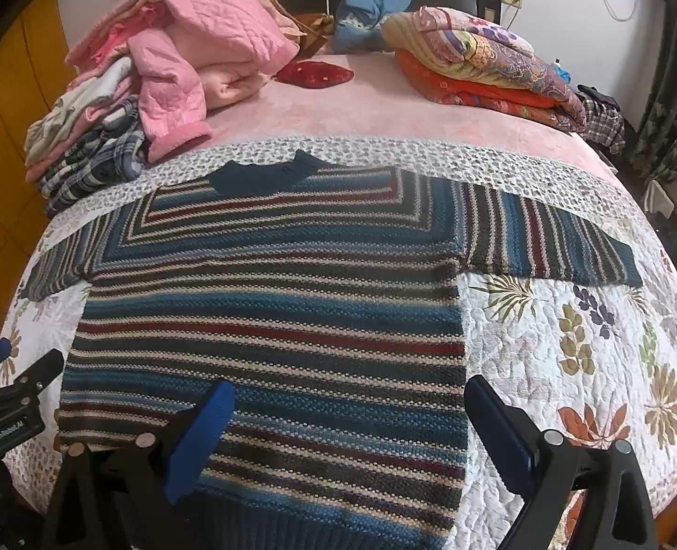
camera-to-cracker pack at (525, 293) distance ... no cracker pack in this image
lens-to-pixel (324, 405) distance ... 23 cm
